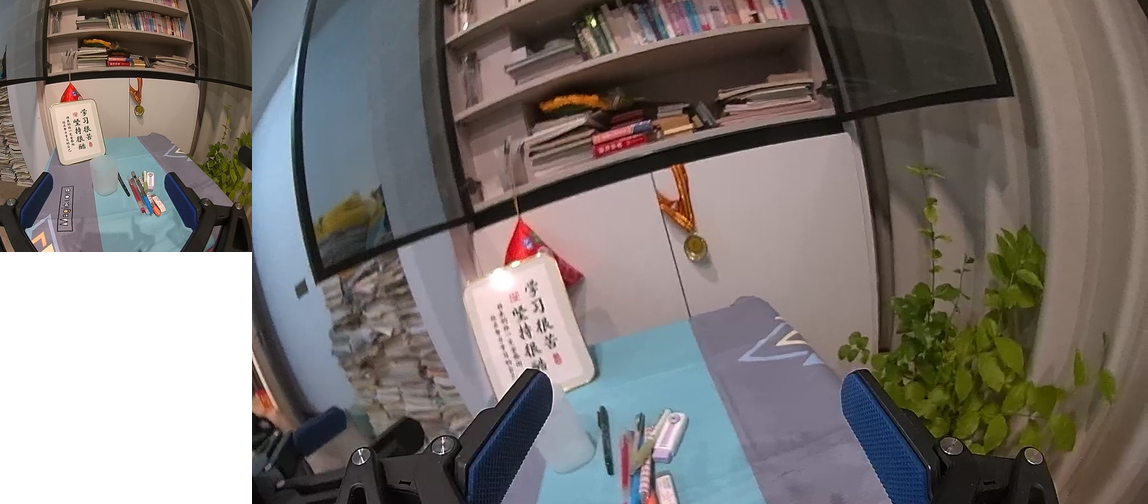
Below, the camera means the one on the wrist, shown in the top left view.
Query: Do you know how wide the frosted translucent cup seen at column 104, row 175 is, in centimeters? Round it.
Result: 7
Query: Not the length, the width: how wide is the framed calligraphy sign seen at column 78, row 131, in centimeters? Round it.
Result: 19
Query: What's the z-distance of the framed calligraphy sign seen at column 78, row 131 from the camera, in centimeters? Round it.
Result: 51
Query: Range to the tablecloth seen at column 127, row 224, in centimeters? Round it.
Result: 26
Query: Camera distance of the frosted translucent cup seen at column 104, row 175, in centimeters? Round it.
Result: 32
